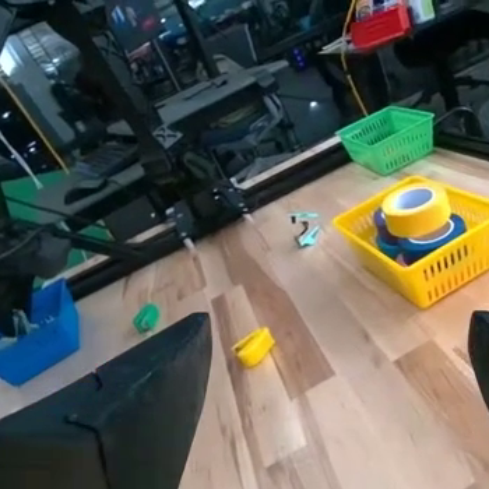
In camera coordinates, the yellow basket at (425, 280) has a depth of 15.0 inches.
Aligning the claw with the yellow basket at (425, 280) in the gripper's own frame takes 3.6 inches right and 4.0 inches down.
